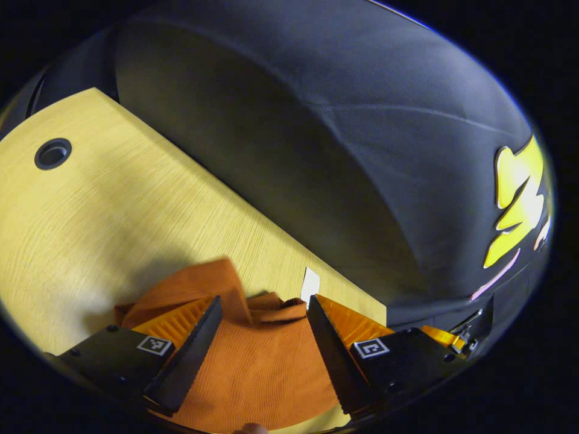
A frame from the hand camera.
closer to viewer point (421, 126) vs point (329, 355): Point (329, 355)
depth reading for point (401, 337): 2.5 inches
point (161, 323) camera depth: 2.9 inches
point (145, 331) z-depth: 2.4 inches
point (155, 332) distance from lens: 2.5 inches
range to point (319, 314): 4.6 inches
